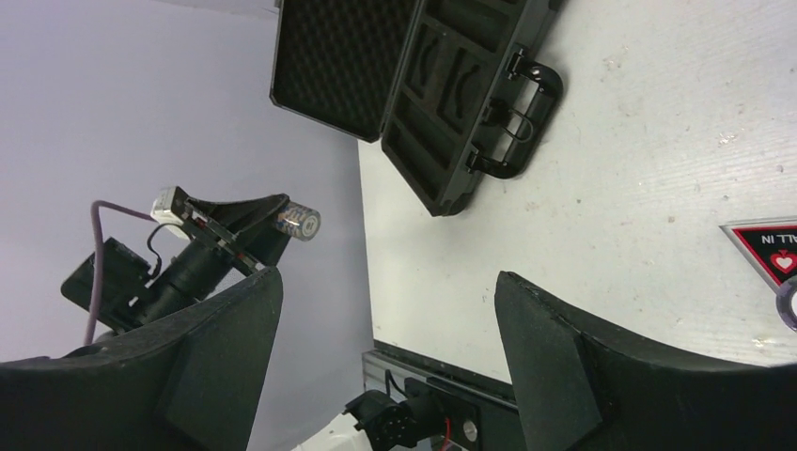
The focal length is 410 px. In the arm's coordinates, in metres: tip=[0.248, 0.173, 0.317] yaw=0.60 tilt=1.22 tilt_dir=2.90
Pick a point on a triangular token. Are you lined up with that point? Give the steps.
Triangular token: at (765, 239)
Going straight down, the gripper lands at: (750, 231)
Offset right in the image ≈ 0.010 m
Offset up in the image ≈ -0.005 m
Image right, in the arm's axes = (cos(yaw), sin(yaw)) = (cos(0.60), sin(0.60)) = (0.825, 0.565)
Image up, in the arm's axes = (-sin(yaw), cos(yaw)) = (-0.565, 0.825)
Move = offset right × image right + offset up × image up = 0.010 × (0.825, 0.565) + (-0.005) × (-0.565, 0.825) = (0.011, 0.002) m
Goal = tip + move = (0.248, 0.173) + (0.011, 0.002) = (0.259, 0.175) m
Distance to move = √(0.011² + 0.002²) = 0.011 m
Lined up (within 0.02 m)? 0.011 < 0.02, so yes
